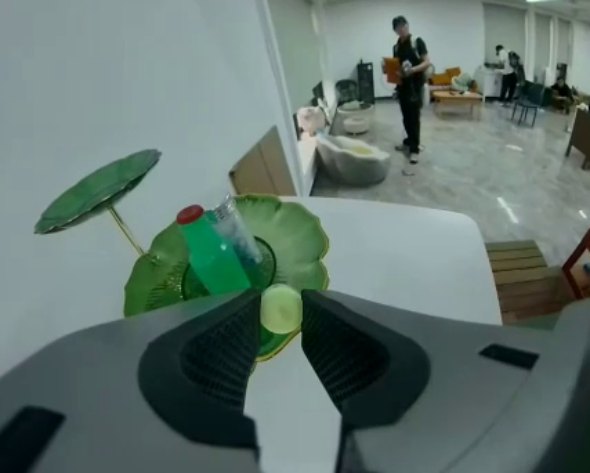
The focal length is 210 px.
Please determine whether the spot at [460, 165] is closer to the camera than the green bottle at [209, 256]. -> no
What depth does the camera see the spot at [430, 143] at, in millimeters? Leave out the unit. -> 2578
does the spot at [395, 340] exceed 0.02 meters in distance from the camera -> yes
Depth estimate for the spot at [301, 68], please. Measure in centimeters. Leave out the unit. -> 233.5
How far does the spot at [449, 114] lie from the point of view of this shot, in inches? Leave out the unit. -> 126.9
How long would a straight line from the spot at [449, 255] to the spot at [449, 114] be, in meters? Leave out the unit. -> 4.713
